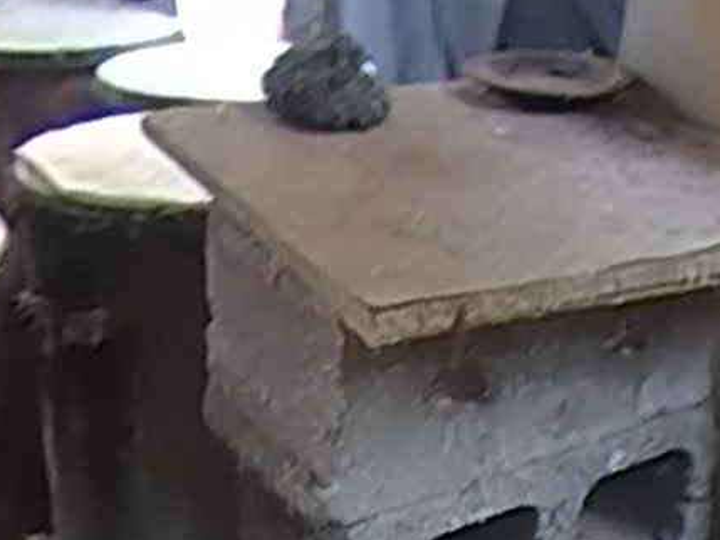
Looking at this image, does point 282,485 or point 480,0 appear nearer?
point 282,485

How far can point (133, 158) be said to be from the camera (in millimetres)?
1343

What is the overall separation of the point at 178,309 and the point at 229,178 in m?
0.39

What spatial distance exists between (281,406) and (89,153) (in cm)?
55.9

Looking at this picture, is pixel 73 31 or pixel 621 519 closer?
pixel 621 519

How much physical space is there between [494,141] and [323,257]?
0.27 m

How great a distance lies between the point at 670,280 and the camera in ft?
2.78

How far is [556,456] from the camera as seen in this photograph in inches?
39.52

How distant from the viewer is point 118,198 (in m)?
1.23

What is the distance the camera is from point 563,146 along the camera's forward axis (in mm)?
1052

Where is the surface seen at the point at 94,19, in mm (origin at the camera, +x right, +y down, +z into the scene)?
(-486, -459, 2365)

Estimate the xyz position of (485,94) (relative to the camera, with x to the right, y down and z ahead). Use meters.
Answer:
(0.114, -0.159, 1.172)

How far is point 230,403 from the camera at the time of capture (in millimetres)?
984

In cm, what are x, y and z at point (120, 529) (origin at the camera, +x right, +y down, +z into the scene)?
(-29.7, 32.1, 158.5)

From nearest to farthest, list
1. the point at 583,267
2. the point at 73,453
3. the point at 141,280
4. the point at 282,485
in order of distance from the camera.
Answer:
the point at 583,267 → the point at 282,485 → the point at 141,280 → the point at 73,453

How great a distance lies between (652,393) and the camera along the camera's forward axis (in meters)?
1.04

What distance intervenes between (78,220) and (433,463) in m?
0.50

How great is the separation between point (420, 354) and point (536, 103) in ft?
1.15

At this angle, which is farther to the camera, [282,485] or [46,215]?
[46,215]

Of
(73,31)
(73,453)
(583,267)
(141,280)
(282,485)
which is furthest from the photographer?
(73,31)

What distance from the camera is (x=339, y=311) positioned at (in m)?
0.82

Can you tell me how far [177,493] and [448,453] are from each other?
2.142 ft

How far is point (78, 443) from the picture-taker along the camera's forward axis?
1479 millimetres
